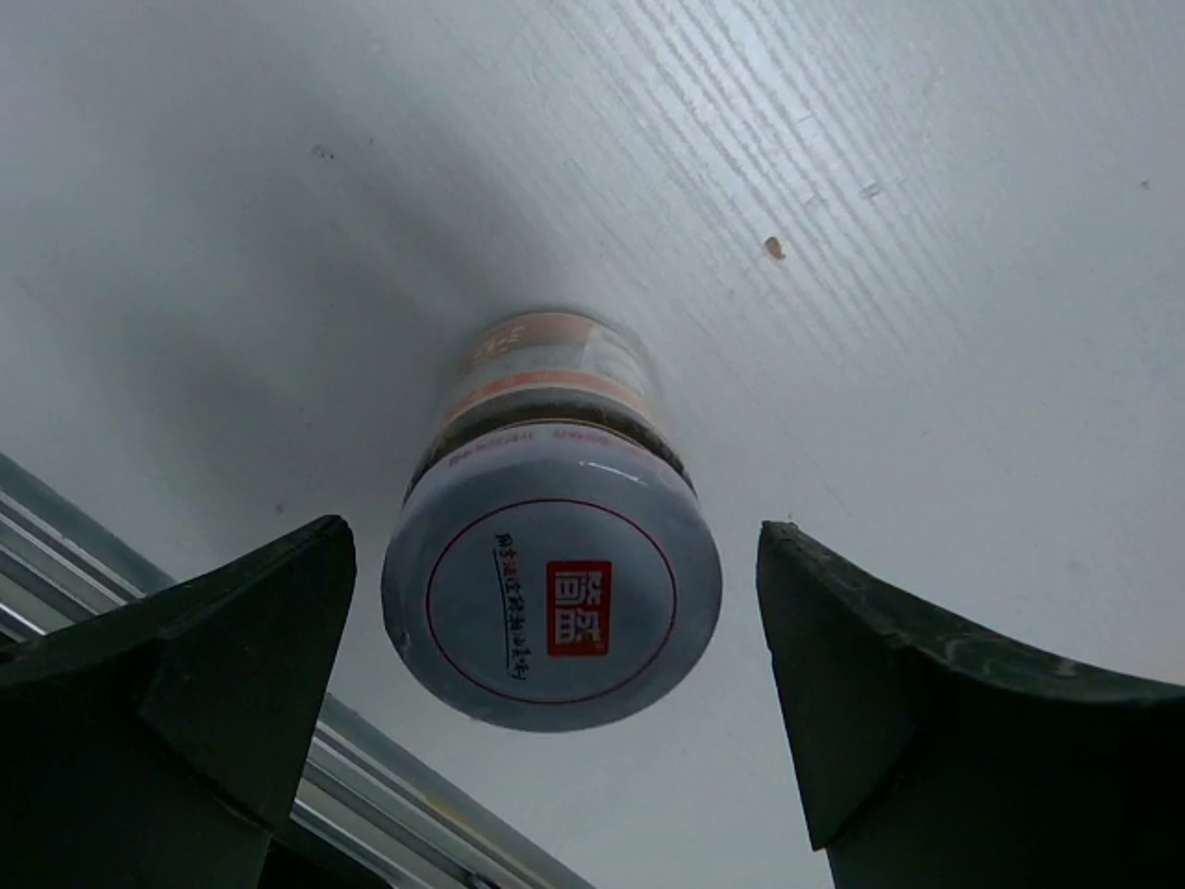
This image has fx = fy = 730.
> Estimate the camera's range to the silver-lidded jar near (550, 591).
12.6 cm.
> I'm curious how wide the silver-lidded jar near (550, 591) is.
5.9 cm.
